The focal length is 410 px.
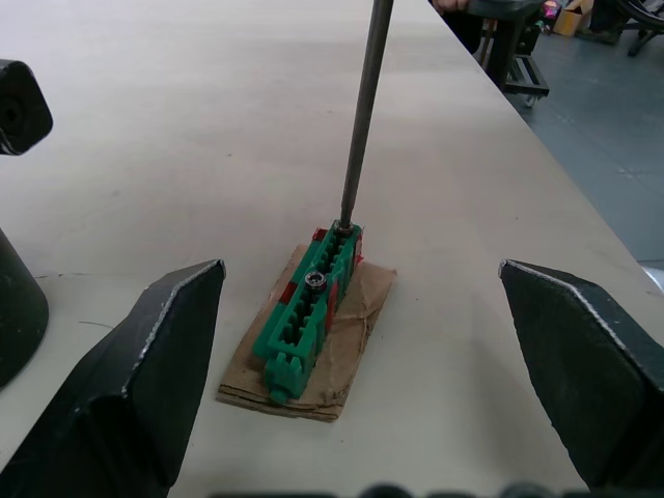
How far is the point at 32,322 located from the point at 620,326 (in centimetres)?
12.7

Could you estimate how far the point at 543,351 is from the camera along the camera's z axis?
0.082m

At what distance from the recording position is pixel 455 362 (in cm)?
10.7

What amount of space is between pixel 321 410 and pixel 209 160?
11.6 centimetres

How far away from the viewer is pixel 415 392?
10.0 cm

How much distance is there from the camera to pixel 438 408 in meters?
0.097

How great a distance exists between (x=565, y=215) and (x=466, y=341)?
0.256 ft

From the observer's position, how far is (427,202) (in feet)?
0.506

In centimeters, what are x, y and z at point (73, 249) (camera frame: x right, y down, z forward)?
(-8.2, 0.1, 12.8)

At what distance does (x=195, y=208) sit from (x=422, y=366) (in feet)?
0.307

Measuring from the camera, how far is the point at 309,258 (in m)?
0.107

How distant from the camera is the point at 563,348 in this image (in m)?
0.075

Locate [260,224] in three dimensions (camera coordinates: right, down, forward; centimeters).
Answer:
(-2.4, -0.7, 14.0)

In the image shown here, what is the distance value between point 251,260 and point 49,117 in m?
0.065

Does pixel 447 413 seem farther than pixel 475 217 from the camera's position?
No

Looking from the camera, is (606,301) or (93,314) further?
(93,314)

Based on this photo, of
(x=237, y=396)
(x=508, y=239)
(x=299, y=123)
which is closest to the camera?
(x=237, y=396)

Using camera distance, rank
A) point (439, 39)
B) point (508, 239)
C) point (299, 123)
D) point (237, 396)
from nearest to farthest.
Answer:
point (237, 396) < point (508, 239) < point (299, 123) < point (439, 39)

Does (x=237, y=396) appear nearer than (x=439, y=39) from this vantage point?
Yes

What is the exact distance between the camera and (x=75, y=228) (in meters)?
0.135

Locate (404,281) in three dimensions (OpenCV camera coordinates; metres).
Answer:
(0.022, 0.011, 0.125)

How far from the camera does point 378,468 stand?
0.087m

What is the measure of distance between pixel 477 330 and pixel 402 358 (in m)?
0.025
